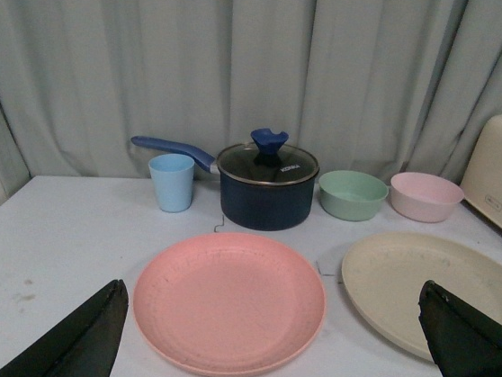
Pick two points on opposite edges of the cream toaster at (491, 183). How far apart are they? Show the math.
Real span ≈ 17.9 cm
Endpoints: (491, 118), (491, 221)
Apparent span = 221 - 118 = 103 px
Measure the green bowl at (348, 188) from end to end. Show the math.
Real span ≈ 11.3 cm
Endpoints: (320, 195), (386, 195)
Apparent span = 386 - 320 = 66 px
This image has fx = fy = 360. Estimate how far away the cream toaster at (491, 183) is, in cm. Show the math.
Depth = focal length × real span / apparent span = 360 × 17.9 / 103 = 62.6 cm
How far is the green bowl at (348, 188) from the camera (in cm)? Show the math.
Depth = focal length × real span / apparent span = 360 × 11.3 / 66 = 61.6 cm
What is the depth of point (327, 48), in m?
0.558
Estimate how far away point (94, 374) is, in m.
0.083
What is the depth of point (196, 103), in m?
0.621
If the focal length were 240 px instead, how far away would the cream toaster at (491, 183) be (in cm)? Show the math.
Depth = focal length × real span / apparent span = 240 × 17.9 / 103 = 41.7 cm
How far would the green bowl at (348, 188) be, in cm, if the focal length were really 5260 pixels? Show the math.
Depth = focal length × real span / apparent span = 5260 × 11.3 / 66 = 900.6 cm
